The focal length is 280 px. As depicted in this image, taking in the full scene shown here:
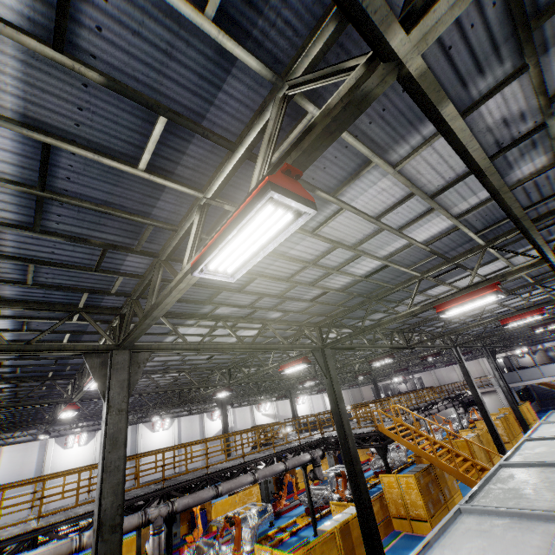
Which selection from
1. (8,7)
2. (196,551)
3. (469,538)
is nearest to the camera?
(8,7)

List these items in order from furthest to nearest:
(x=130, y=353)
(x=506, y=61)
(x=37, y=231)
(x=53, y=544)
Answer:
(x=53, y=544), (x=130, y=353), (x=37, y=231), (x=506, y=61)

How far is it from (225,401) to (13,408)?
15333 mm

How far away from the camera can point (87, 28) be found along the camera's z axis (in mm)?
2383

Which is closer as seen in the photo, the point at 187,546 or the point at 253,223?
the point at 253,223

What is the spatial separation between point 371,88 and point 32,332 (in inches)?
373

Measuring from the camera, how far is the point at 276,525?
17.2 metres

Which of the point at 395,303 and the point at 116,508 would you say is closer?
the point at 116,508

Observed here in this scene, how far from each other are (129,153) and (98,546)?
265 inches

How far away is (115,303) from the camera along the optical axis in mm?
6965

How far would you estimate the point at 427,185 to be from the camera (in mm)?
5113

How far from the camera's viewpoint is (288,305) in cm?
947

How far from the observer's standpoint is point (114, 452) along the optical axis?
5730mm

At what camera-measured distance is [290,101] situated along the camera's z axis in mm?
3088

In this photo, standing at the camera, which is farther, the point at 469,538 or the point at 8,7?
the point at 469,538

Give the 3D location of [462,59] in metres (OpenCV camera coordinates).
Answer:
(2.14, -2.52, 3.21)

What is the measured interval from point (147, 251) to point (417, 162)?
5031mm

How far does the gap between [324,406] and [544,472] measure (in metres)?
51.6

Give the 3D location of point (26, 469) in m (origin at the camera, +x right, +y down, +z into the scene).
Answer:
(-22.69, 17.36, 25.08)

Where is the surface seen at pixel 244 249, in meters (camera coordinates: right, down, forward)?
(-0.38, -0.32, 3.12)

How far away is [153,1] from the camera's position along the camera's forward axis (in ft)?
7.58

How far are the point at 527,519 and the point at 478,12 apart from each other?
17.4ft

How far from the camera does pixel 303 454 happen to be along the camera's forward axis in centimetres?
1580
